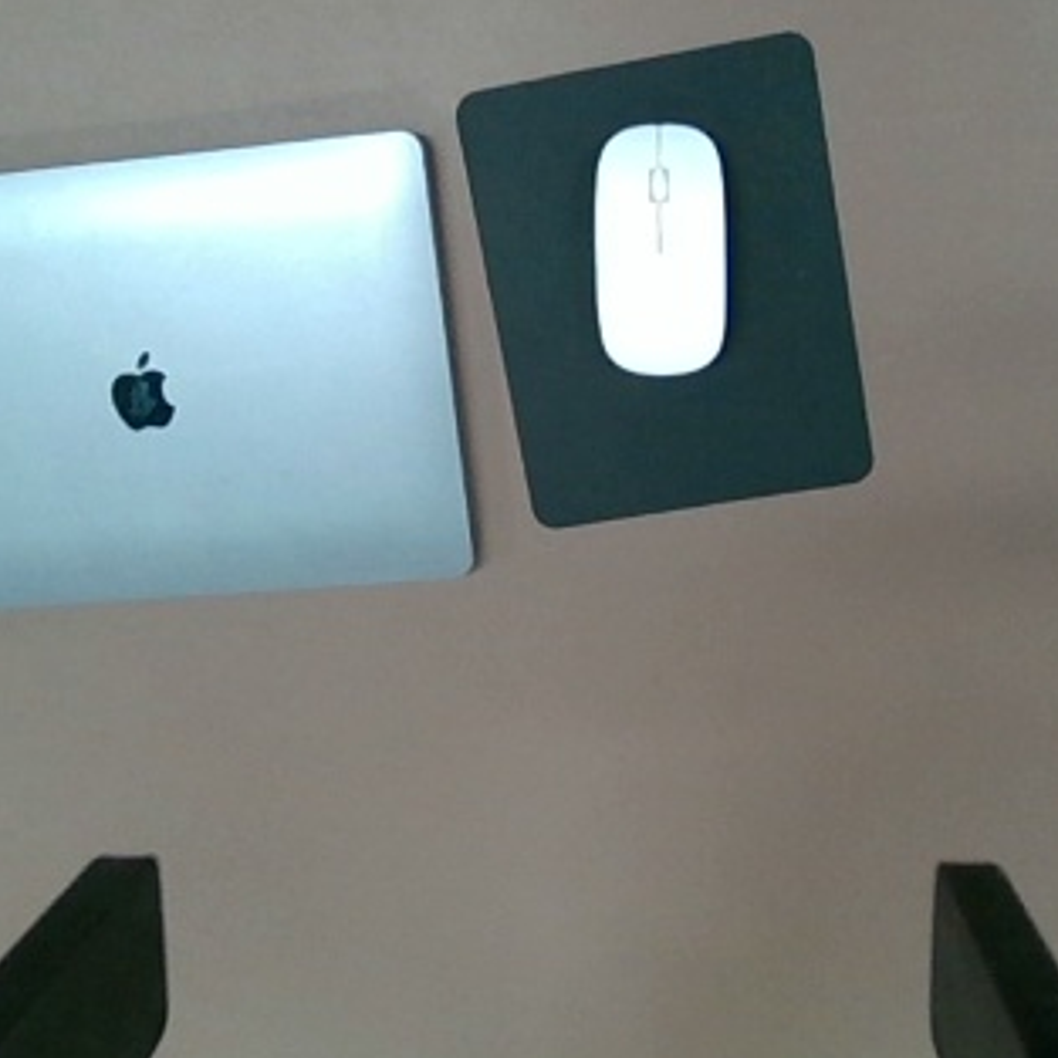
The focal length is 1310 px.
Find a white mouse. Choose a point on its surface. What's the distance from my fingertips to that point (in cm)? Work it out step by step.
Where the fingertips would meet: at (547, 929), depth ~ 16.4 cm
White mouse: at (660, 174), depth ~ 58.1 cm
Ahead = object depth - fingertip depth = 58.1 - 16.4 = 41.7 cm
Right of the fingertips ~ 2.4 cm
Down from the fingertips ~ -17.7 cm
Distance = sqrt(ahead**2 + right**2 + down**2) = sqrt(41.7**2 + 2.4**2 + (-17.7)**2) = 45.4 cm
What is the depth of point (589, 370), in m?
0.61
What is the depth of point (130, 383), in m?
0.62
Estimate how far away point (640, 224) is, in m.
0.58
